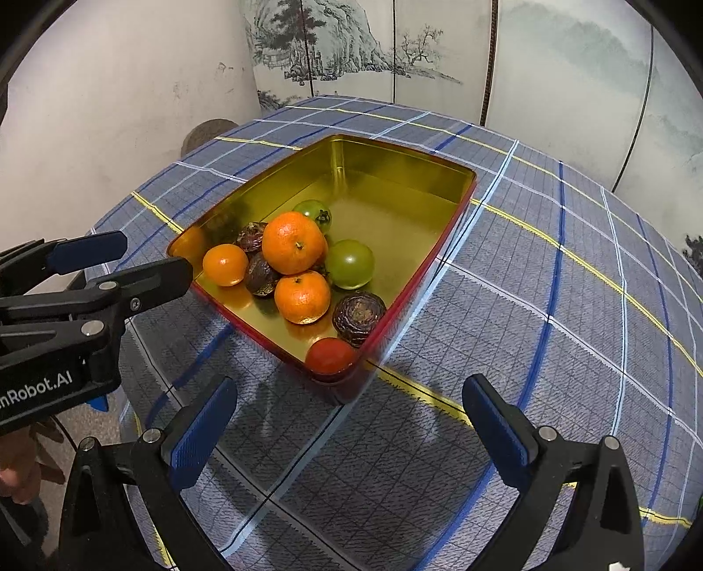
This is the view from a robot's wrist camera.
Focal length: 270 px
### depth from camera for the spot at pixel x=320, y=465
13.4 centimeters.

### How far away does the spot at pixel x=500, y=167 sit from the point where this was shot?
33.0 centimeters.

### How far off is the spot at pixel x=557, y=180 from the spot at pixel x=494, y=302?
33.8 centimeters.

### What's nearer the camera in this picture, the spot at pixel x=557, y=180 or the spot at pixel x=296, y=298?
The spot at pixel x=296, y=298.

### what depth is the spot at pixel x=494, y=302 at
19.3 centimeters.

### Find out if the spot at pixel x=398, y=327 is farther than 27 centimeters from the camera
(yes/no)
No.

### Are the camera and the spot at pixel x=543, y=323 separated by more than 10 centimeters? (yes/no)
Yes.

